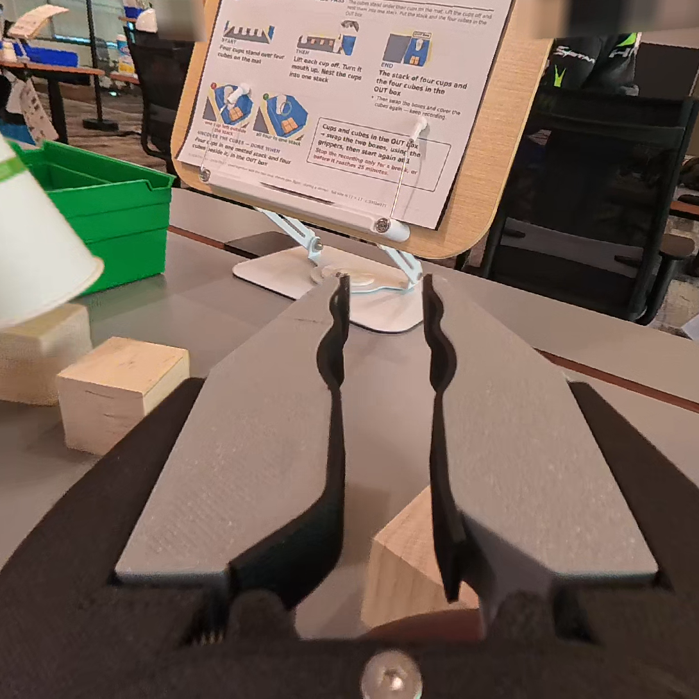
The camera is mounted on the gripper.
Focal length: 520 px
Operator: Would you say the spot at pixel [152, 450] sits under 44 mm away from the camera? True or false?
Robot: False
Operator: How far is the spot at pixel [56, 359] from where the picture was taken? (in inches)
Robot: Around 13.7 in.
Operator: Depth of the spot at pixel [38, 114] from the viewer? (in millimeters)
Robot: Roughly 3925 mm.
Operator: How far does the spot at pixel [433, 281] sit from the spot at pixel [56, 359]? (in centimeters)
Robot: Approximately 30.5 cm.
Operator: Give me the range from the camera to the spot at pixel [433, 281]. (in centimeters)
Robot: I'd say 12.6 cm.
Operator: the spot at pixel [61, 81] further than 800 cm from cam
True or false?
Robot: False
